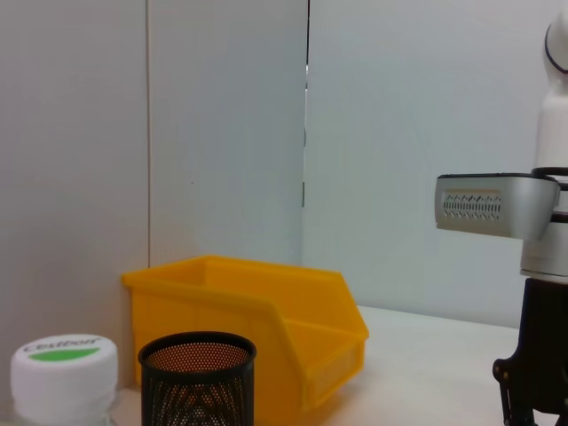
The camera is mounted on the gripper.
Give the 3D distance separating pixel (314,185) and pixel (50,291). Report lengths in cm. 53.1 centimeters
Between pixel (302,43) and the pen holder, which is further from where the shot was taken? pixel (302,43)
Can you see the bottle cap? yes
